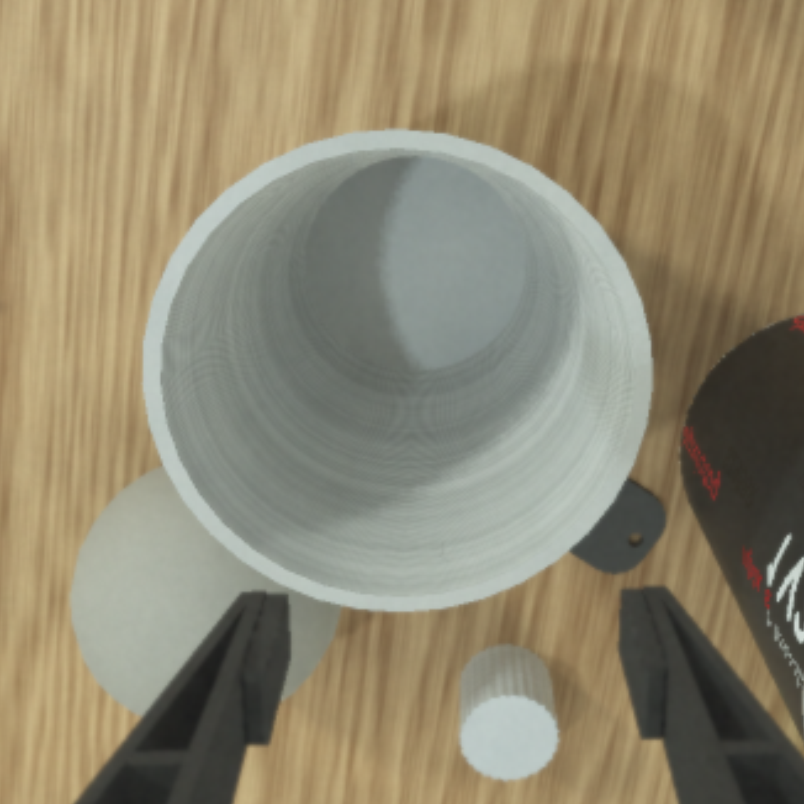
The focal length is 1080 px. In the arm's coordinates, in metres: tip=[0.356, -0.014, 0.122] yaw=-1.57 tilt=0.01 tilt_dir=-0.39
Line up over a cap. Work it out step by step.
Cap: pixel (506, 713)
Spot straight below the gripper: (452, 277)
Error right in the picture ≈ 0.013 m
Error up in the picture ≈ -0.110 m
Picture right, in the arm's axes = (cos(yaw), sin(yaw)) = (cos(-1.57), sin(-1.57)) = (0.001, -1.000)
Picture up, in the arm's axes = (-sin(yaw), cos(yaw)) = (1.000, 0.001)
Move = error right × picture right + error up × picture up = 0.013 × (0.001, -1.000) + (-0.110) × (1.000, 0.001) = (-0.110, -0.013) m
Goal = tip + move = (0.356, -0.014) + (-0.110, -0.013) = (0.246, -0.027) m
Distance to move = √((-0.110)² + (-0.013)²) = 0.111 m
Lined up already (within 0.02 m)? 0.111 ≥ 0.02, so no
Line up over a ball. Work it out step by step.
Ball: pixel (168, 595)
Spot straight below the gripper: (452, 277)
Error right in the picture ≈ -0.059 m
Error up in the picture ≈ -0.054 m
Picture right, in the arm's axes = (cos(yaw), sin(yaw)) = (cos(-1.57), sin(-1.57)) = (0.001, -1.000)
Picture up, in the arm's axes = (-sin(yaw), cos(yaw)) = (1.000, 0.001)
Move = error right × picture right + error up × picture up = -0.059 × (0.001, -1.000) + (-0.054) × (1.000, 0.001) = (-0.054, 0.059) m
Goal = tip + move = (0.356, -0.014) + (-0.054, 0.059) = (0.302, 0.045) m
Distance to move = √((-0.054)² + 0.059²) = 0.080 m
Lined up already (within 0.02 m)? 0.080 ≥ 0.02, so no
